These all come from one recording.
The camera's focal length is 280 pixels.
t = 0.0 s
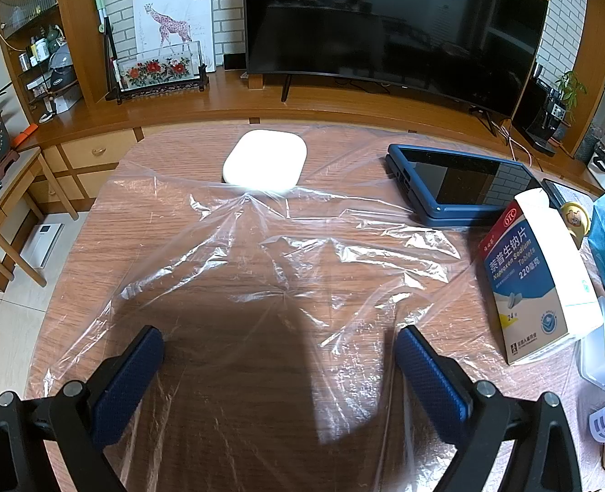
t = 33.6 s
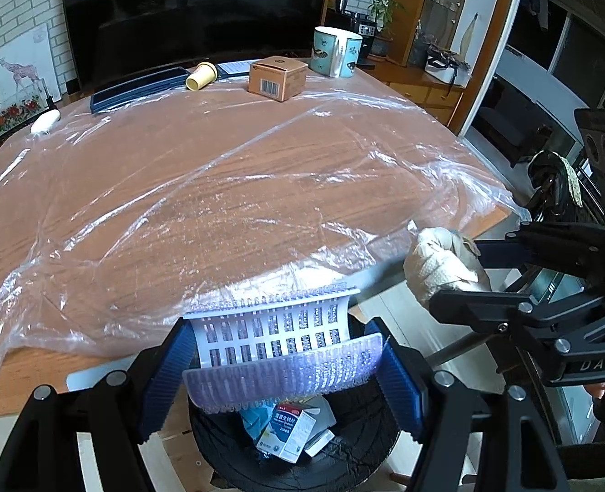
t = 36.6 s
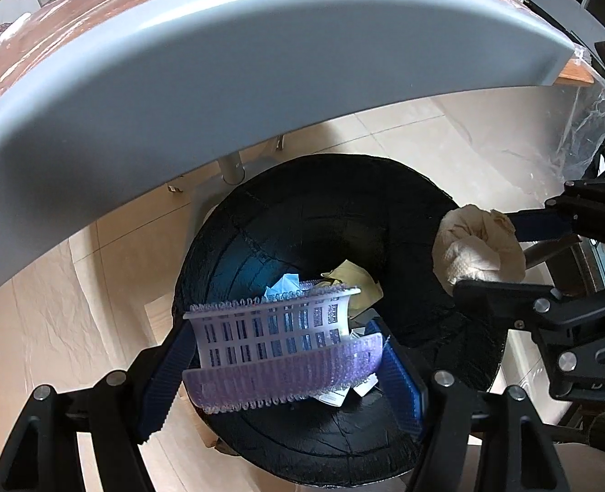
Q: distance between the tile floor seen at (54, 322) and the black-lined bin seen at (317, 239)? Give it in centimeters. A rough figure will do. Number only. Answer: 43
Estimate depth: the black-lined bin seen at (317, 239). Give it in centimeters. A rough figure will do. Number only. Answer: 30
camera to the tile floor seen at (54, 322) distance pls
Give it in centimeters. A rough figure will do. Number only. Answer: 30
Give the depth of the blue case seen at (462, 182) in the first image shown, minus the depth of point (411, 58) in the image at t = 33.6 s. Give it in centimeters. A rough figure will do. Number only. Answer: -156
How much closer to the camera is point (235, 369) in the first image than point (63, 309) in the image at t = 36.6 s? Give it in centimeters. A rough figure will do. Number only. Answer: 23
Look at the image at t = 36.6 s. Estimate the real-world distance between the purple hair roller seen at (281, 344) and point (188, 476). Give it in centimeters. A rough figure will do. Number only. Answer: 97
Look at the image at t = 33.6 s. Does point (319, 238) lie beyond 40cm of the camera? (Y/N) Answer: N.
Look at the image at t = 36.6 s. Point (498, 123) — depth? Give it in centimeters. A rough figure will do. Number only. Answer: 93
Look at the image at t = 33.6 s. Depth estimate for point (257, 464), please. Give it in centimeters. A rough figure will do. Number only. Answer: 28
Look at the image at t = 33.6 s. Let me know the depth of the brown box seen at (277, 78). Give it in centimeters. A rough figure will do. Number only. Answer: 31
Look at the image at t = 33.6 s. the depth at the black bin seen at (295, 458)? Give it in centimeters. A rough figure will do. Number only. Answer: 31
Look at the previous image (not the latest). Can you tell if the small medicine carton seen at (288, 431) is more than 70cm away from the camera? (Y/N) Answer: N.
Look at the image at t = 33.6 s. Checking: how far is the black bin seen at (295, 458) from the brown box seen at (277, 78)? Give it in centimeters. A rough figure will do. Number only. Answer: 51
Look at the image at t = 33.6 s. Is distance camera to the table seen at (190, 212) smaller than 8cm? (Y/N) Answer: N.
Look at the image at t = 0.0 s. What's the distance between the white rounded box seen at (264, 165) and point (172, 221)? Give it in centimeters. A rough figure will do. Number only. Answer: 6
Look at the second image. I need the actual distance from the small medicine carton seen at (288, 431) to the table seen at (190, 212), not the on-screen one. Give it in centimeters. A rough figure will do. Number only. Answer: 31
